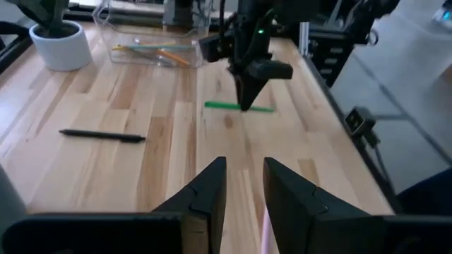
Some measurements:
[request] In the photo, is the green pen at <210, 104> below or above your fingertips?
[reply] Above.
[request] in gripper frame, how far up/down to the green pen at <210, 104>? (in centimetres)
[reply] Down by 6.4 centimetres.
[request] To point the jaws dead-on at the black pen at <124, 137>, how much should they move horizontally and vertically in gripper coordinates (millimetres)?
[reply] Left by 190 millimetres and down by 95 millimetres.
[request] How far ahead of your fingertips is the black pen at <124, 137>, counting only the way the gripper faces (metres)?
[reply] 0.270 metres.
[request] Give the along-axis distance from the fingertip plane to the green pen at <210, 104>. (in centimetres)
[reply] 38.2 centimetres.
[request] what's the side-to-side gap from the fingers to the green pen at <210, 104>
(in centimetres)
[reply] Left by 4.8 centimetres.
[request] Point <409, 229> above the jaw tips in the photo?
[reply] No.
